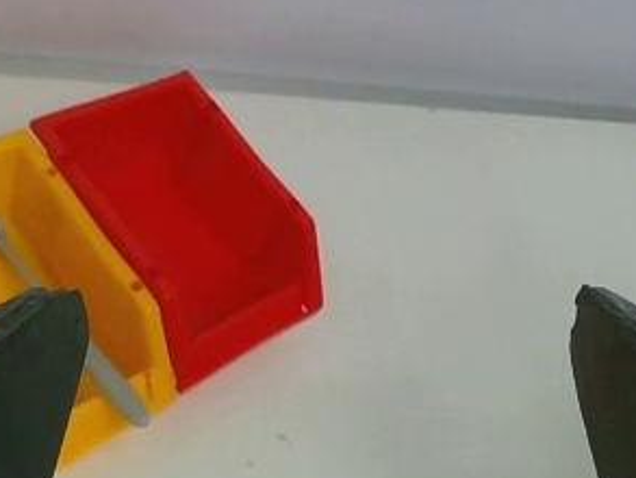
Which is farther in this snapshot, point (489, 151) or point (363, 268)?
point (489, 151)

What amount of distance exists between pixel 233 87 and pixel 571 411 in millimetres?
369

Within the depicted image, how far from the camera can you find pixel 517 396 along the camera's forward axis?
2.057ft

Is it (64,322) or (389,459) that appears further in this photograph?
(389,459)

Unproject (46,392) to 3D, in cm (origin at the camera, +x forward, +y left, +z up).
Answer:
(13.5, 4.3, -2.4)

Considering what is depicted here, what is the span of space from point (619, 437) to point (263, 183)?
43.6cm

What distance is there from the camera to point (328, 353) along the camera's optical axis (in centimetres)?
58.9

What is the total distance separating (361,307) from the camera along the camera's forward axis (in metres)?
0.620

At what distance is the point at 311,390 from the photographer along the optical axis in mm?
567

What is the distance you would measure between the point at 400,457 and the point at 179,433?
0.483ft

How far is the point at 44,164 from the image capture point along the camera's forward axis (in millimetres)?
491

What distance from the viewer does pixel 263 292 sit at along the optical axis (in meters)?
0.583

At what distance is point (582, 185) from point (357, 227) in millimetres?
256

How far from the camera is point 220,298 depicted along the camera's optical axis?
1.888 feet

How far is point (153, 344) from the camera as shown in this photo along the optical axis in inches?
18.56

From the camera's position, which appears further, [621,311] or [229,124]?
[229,124]

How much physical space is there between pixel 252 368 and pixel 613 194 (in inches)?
16.49

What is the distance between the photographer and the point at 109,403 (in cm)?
46.4

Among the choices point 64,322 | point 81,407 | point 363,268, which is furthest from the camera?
point 363,268

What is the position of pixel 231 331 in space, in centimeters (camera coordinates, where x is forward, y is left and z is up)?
(51.4, 5.2, -5.5)

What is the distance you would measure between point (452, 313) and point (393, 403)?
97 mm

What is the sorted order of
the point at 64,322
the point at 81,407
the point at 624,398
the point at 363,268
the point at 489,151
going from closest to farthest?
1. the point at 624,398
2. the point at 64,322
3. the point at 81,407
4. the point at 363,268
5. the point at 489,151

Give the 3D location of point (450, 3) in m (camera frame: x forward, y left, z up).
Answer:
(0.716, -0.112, 0.200)
